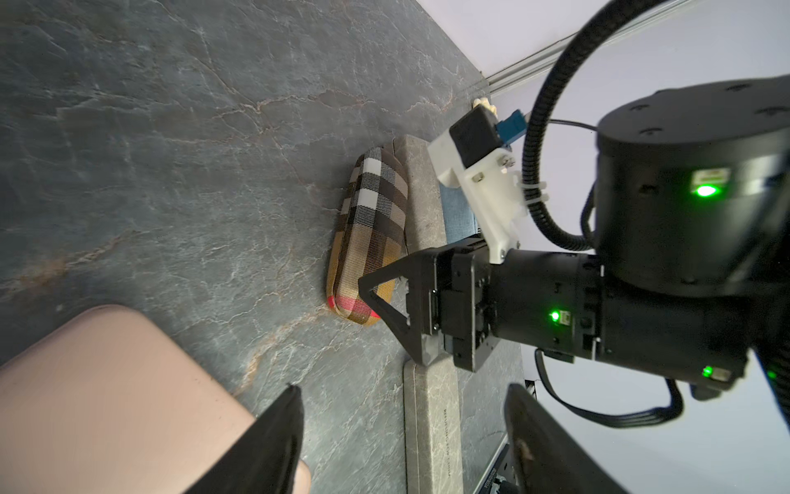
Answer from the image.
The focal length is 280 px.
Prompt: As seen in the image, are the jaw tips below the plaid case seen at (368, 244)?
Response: Yes.

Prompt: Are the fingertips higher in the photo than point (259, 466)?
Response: Yes.

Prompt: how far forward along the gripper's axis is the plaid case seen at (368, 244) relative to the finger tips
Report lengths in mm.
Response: Still 153 mm.

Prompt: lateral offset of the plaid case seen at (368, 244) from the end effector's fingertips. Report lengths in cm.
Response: 2.5 cm left, roughly.

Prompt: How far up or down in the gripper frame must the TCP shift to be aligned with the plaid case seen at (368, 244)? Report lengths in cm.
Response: Shift 2.2 cm down.

